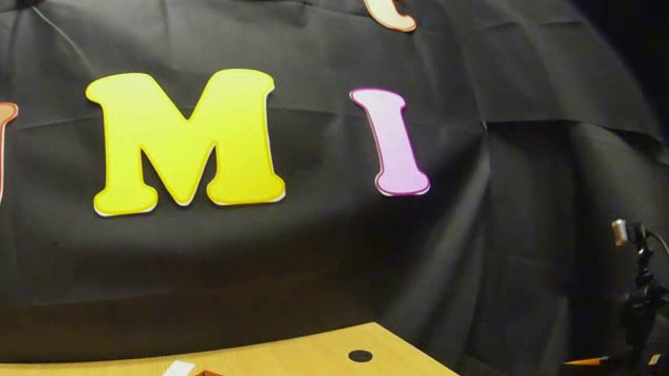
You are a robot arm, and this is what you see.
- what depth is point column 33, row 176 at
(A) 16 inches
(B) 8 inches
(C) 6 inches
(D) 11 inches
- (A)
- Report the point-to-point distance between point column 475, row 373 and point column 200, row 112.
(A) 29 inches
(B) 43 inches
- (B)
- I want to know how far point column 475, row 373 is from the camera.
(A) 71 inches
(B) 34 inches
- (B)
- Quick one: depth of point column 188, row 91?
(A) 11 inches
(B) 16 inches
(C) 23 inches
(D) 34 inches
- (C)
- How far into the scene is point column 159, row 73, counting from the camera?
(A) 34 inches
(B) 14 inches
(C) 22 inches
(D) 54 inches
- (C)
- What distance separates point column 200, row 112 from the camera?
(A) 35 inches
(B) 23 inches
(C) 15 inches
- (B)
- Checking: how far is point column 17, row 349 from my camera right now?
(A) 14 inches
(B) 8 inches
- (A)
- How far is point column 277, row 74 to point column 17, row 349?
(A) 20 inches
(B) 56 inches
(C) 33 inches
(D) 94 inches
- (C)
